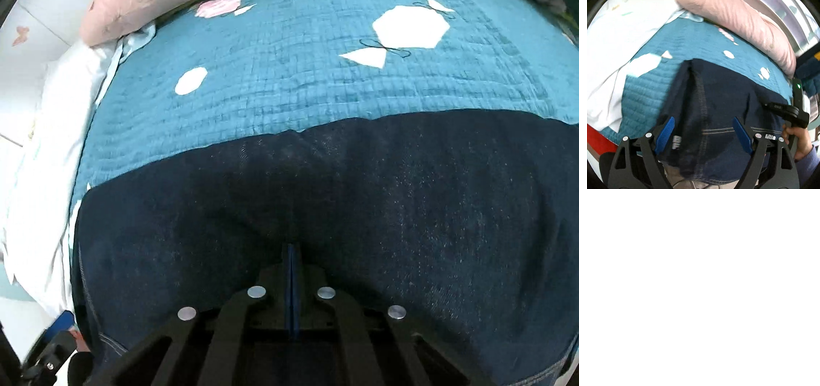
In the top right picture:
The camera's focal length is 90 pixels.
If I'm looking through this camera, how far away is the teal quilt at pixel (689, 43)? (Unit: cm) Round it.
Roughly 23 cm.
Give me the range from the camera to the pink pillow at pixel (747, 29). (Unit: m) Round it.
Roughly 0.31 m.
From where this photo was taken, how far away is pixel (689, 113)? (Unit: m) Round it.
Roughly 0.14 m.
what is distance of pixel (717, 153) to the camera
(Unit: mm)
Roughly 125 mm.
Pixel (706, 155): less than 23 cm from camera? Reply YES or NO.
YES.
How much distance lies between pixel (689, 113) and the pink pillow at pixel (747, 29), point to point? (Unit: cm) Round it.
Roughly 45 cm.
